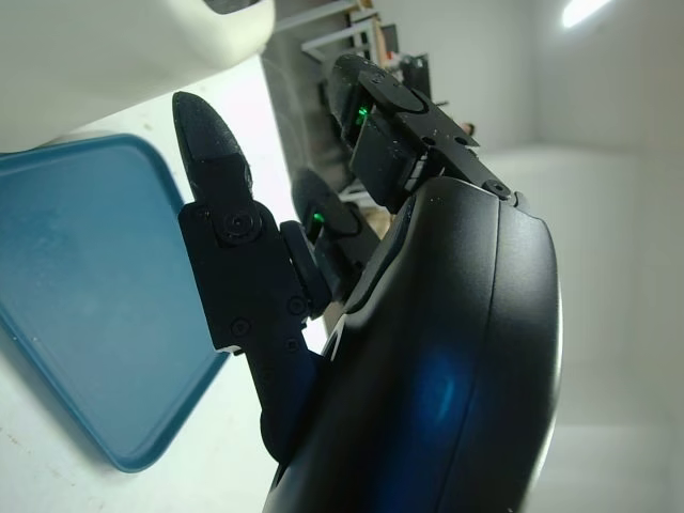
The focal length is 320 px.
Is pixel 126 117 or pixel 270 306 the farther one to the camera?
pixel 126 117

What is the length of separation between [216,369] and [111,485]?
13.1 centimetres

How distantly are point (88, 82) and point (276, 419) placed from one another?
0.507ft

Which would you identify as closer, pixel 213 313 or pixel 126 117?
pixel 213 313

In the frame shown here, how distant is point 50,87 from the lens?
13.5 cm

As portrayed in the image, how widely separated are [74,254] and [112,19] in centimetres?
18.0

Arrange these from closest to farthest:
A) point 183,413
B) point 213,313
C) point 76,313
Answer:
point 213,313
point 76,313
point 183,413

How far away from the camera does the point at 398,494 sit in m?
0.047

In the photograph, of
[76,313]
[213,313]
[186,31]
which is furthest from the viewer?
[76,313]

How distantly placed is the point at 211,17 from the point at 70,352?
0.763 feet

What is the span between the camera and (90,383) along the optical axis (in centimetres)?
23.4

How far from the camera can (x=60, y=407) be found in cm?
21.6

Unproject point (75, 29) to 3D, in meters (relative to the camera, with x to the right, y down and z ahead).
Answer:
(-0.097, -0.084, 0.118)

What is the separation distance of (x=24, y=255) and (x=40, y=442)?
122 millimetres

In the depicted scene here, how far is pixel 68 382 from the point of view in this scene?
220 mm

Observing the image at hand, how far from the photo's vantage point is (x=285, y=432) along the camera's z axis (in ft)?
0.219

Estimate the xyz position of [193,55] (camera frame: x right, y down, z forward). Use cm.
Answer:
(-5.4, -7.7, 12.5)

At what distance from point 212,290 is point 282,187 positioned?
540 mm

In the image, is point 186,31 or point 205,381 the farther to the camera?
point 205,381

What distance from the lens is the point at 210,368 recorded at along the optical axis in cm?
35.4

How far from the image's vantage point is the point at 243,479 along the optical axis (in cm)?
39.9

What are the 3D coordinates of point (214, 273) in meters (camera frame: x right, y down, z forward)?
(-0.027, 0.005, 0.075)

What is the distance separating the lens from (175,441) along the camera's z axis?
305 millimetres
